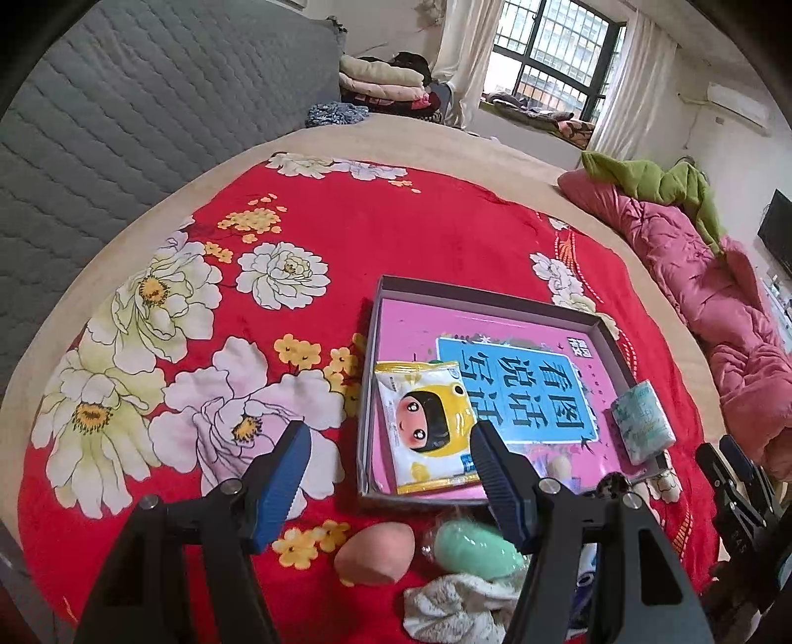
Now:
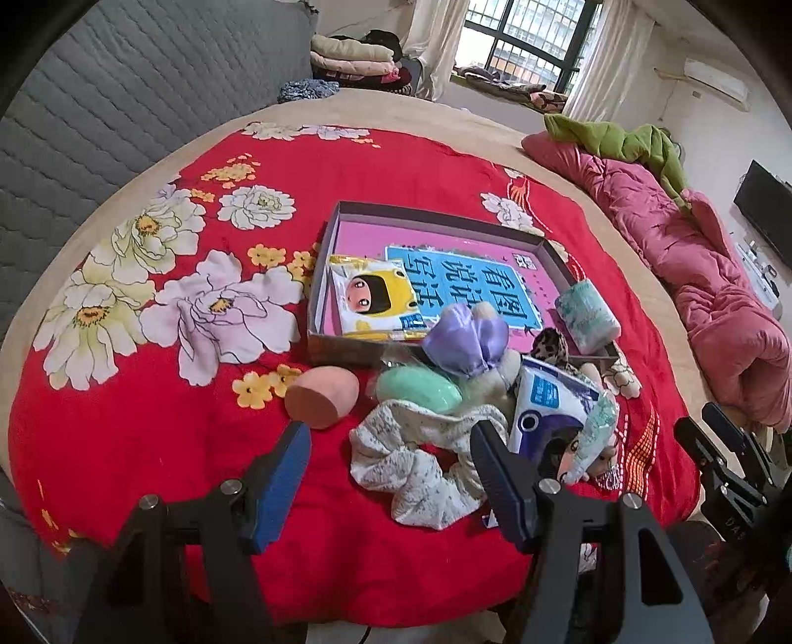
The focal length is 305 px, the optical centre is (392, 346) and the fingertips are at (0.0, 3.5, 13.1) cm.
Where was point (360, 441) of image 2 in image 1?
[419, 609]
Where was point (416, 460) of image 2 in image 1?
[474, 625]
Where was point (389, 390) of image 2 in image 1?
[450, 557]
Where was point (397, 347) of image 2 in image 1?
[460, 507]
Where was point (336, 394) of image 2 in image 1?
[394, 568]
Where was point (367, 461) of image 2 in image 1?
[422, 618]
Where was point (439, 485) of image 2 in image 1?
[490, 634]
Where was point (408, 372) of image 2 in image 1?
[471, 538]
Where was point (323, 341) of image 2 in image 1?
[377, 501]
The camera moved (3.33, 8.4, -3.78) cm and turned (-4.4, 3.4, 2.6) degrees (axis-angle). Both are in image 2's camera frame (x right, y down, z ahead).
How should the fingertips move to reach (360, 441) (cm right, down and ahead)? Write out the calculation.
In image 1: (419, 609)
Lens distortion: too large to triangulate
Depth ≈ 17.8 cm
Right of the camera ≈ -1.9 cm
Down from the camera ≈ 5.8 cm
Offset = (right, down, depth) - fingertips = (-1.9, 5.8, 17.8) - (0.0, 3.5, 13.1) = (-1.9, 2.3, 4.7) cm
Would the fingertips close on that exact spot? no
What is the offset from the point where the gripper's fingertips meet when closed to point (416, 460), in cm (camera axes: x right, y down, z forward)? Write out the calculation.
In image 1: (474, 625)
Lens distortion: too large to triangulate
Depth ≈ 16.7 cm
Right of the camera ≈ 1.4 cm
Down from the camera ≈ 6.6 cm
Offset = (right, down, depth) - fingertips = (1.4, 6.6, 16.7) - (0.0, 3.5, 13.1) = (1.4, 3.1, 3.6) cm
Would the fingertips close on that exact spot? no
